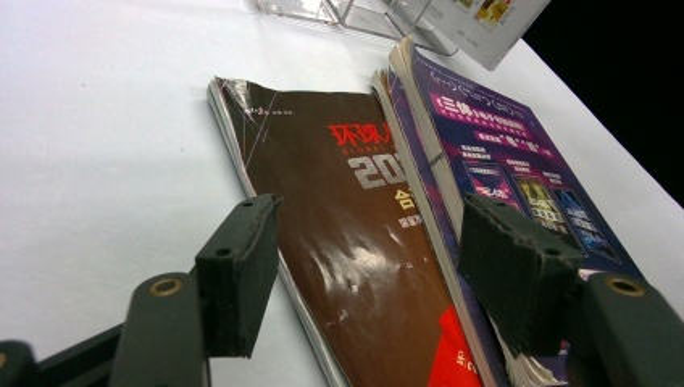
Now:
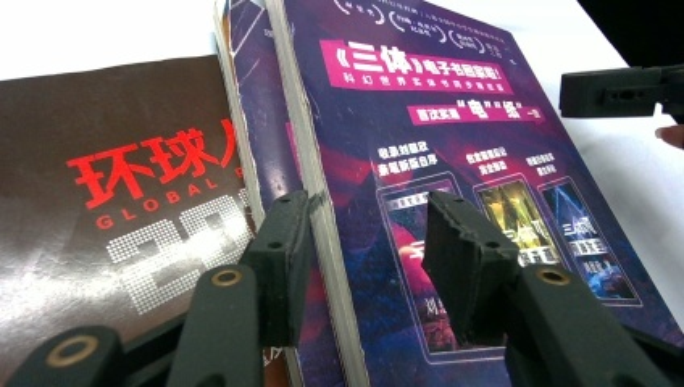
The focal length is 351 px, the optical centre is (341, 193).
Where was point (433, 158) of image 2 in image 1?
[488, 156]
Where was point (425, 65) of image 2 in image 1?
[480, 114]
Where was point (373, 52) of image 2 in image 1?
[453, 103]
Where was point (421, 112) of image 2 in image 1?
[480, 135]
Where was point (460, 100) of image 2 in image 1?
[501, 135]
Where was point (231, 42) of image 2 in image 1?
[389, 87]
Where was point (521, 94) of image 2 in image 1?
[537, 140]
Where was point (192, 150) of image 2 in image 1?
[372, 132]
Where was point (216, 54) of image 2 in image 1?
[374, 93]
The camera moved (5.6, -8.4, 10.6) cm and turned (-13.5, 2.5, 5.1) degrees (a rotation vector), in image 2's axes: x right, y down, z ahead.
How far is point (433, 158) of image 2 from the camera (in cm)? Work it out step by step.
Same point in image 1: (488, 156)
Lens distortion: small
Without the rotation = (488, 156) rotated by (13.5, -2.5, -5.1) degrees = (471, 57)
Parallax in y = 57 − 158 = -101 px
Pixels from centre = 57 − 193 = -136 px
Depth = (focal length × move down − pixels from centre × move ahead) / parallax = (351 × (-8.4) − (-136) × 10.6) / (-101) = (-2948.4 − (-1441.6)) / (-101) = -1506.8 / (-101) = 14.9 cm
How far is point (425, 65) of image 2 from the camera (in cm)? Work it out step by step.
Same point in image 1: (480, 114)
Lens distortion: small
Without the rotation = (480, 114) rotated by (13.5, -2.5, -5.1) degrees = (462, 10)
Parallax in y = 10 − 65 = -55 px
Pixels from centre = 10 − 193 = -183 px
Depth = (focal length × move down − pixels from centre × move ahead) / parallax = (351 × (-8.4) − (-183) × 10.6) / (-55) = (-2948.4 − (-1939.8)) / (-55) = -1008.6 / (-55) = 18.3 cm
